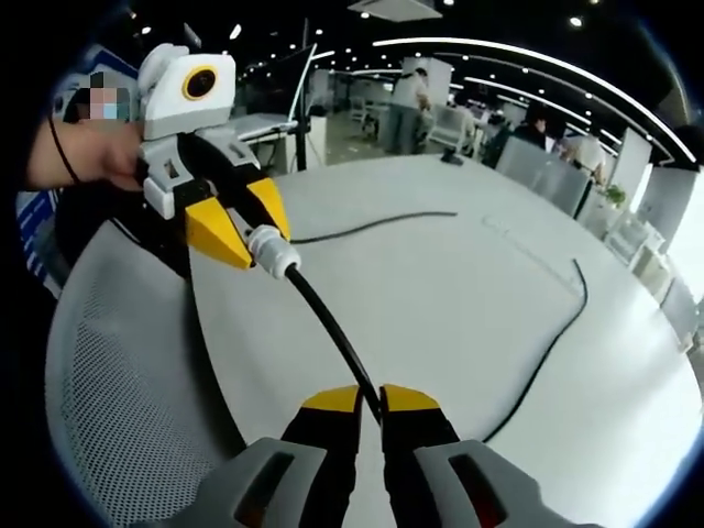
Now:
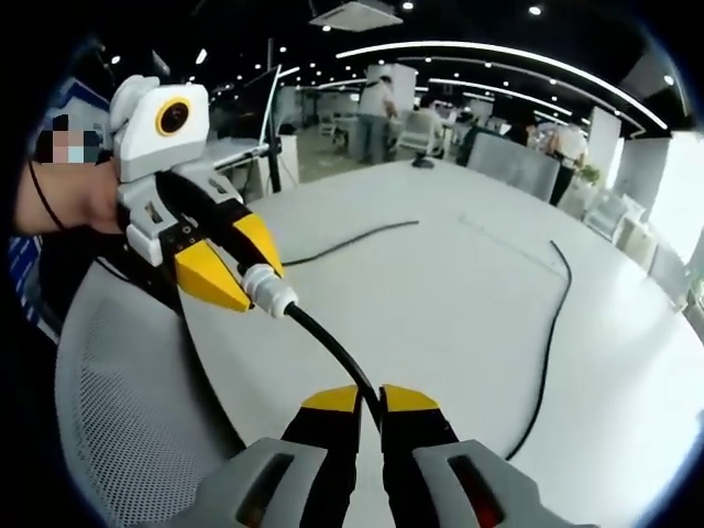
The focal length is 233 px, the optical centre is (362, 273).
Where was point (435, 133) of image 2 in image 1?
[466, 132]
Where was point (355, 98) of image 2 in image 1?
[389, 88]
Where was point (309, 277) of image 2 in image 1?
[322, 255]
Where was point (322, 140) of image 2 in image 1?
[352, 126]
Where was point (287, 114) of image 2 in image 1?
[319, 96]
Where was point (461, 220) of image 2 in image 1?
[483, 220]
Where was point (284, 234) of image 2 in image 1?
[303, 212]
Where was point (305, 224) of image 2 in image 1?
[325, 204]
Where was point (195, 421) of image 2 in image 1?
[187, 388]
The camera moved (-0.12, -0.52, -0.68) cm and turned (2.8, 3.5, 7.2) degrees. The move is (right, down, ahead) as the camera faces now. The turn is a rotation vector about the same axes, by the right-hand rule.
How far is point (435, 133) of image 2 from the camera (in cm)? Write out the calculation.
In image 1: (466, 132)
Lens distortion: too large to triangulate
Depth by eye ≈ 249.0 cm
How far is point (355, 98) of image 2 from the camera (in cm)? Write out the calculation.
In image 1: (389, 88)
Lens distortion: too large to triangulate
Depth by eye ≈ 398.1 cm
